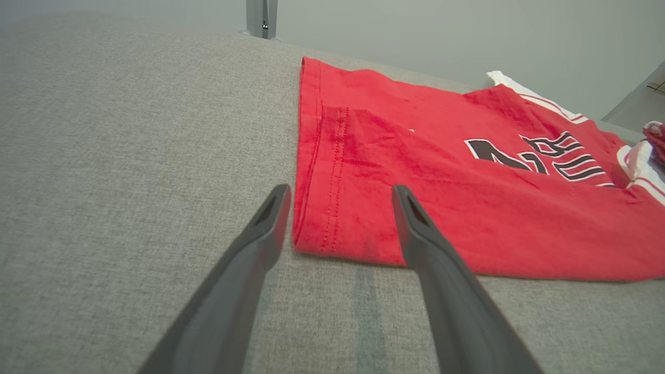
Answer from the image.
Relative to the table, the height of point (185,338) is 6 cm.
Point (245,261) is 5 cm above the table.
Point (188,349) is 6 cm above the table.
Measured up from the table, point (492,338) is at 7 cm.
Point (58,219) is 0 cm above the table.
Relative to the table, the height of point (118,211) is 0 cm.
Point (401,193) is 5 cm above the table.
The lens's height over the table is 12 cm.
